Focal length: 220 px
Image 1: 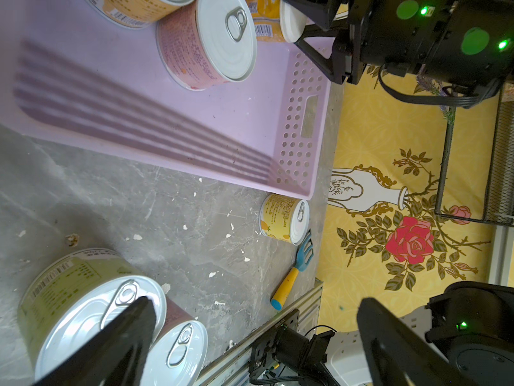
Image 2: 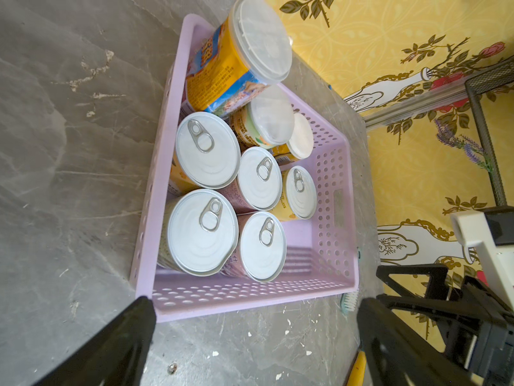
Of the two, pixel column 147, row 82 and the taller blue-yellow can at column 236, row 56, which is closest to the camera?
The taller blue-yellow can at column 236, row 56.
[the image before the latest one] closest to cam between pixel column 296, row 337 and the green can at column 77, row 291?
The green can at column 77, row 291.
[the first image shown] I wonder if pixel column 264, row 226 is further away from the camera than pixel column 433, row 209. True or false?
False.
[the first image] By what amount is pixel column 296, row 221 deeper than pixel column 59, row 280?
Around 22 cm.
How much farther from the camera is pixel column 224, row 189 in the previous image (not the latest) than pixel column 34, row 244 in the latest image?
13 cm.
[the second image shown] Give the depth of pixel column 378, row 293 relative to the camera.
Around 62 cm.
